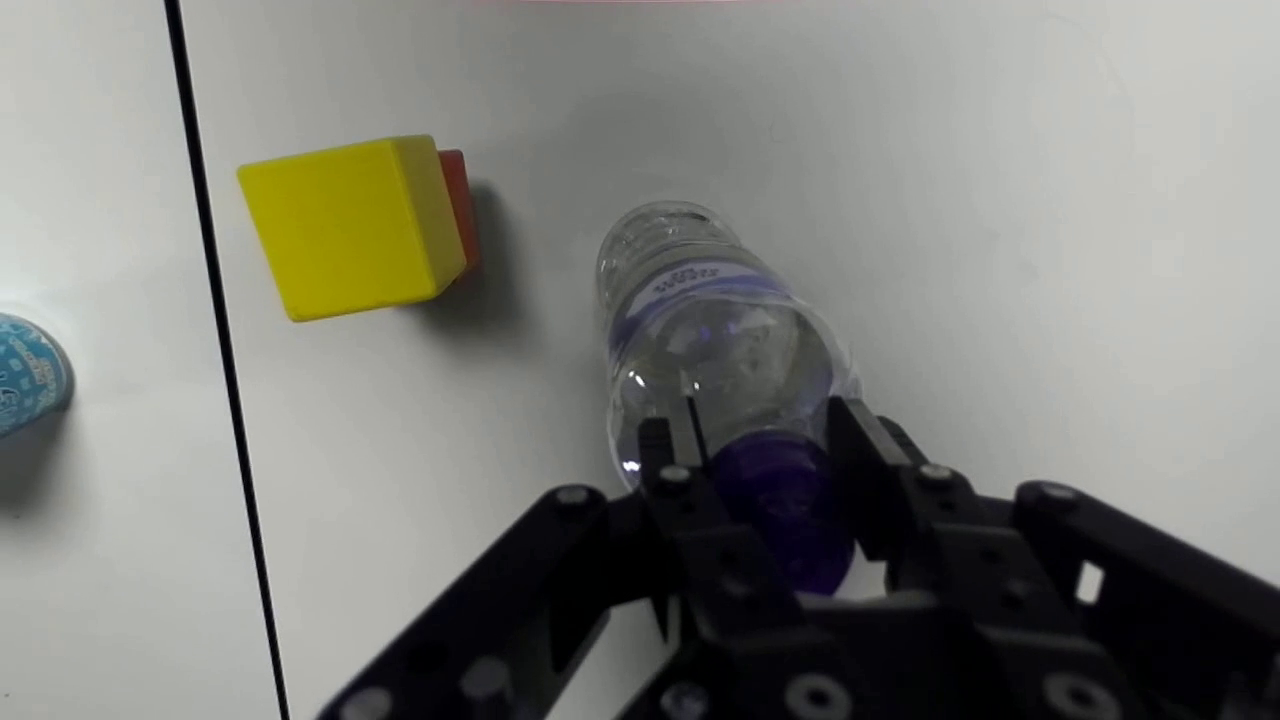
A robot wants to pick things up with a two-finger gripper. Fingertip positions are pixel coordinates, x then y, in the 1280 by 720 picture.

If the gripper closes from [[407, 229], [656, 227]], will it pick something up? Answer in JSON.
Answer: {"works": false, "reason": "finger_hits_object"}

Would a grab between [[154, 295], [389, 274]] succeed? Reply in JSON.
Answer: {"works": false, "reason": "finger_hits_object"}

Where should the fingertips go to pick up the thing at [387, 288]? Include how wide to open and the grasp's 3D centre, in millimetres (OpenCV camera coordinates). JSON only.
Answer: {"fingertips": [[313, 89], [392, 342]], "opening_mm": 89, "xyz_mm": [-96, -47, 239]}

